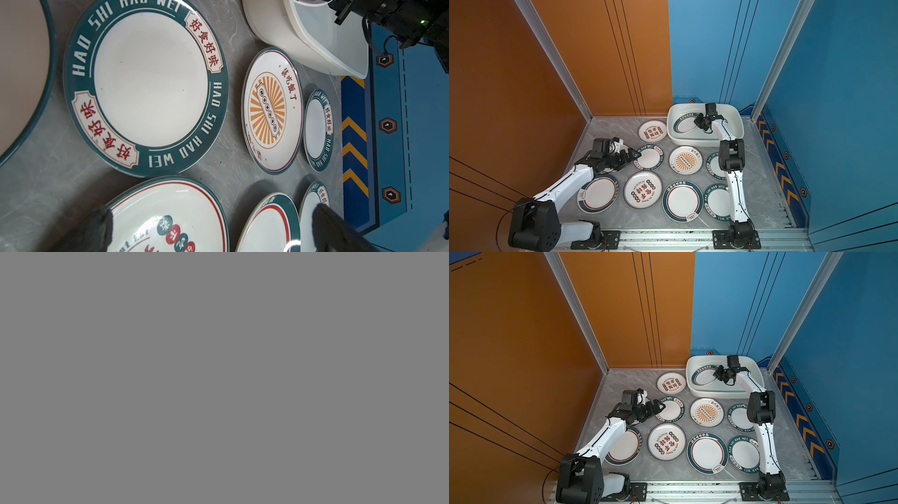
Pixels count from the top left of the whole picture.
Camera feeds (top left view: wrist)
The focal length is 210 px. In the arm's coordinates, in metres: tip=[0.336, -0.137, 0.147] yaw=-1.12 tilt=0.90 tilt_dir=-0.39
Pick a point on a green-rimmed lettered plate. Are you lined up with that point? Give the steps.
Green-rimmed lettered plate: pixel (149, 79)
Spot straight below the gripper: (115, 171)
Offset right in the image ≈ 0.038 m
Offset up in the image ≈ 0.081 m
Image right, in the arm's axes = (cos(yaw), sin(yaw)) = (cos(-1.12), sin(-1.12)) = (0.436, -0.900)
Image up, in the arm's axes = (-sin(yaw), cos(yaw)) = (0.900, 0.436)
Move = offset right × image right + offset up × image up = 0.038 × (0.436, -0.900) + 0.081 × (0.900, 0.436) = (0.089, 0.001) m
New position = tip + move = (0.336, -0.137) + (0.089, 0.001) = (0.425, -0.136) m
Length of the move = √(0.089² + 0.001²) = 0.089 m
Lined up (within 0.02 m)? 0.089 ≥ 0.02, so no
